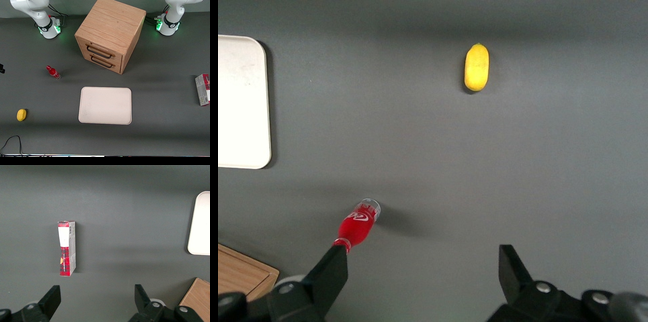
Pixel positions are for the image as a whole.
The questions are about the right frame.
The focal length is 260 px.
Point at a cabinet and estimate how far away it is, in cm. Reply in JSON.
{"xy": [241, 273], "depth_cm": 55.8}
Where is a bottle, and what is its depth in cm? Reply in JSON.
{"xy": [356, 225], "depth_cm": 46.3}
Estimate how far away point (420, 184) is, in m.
0.579
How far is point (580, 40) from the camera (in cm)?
53.1
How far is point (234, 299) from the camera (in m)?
0.091
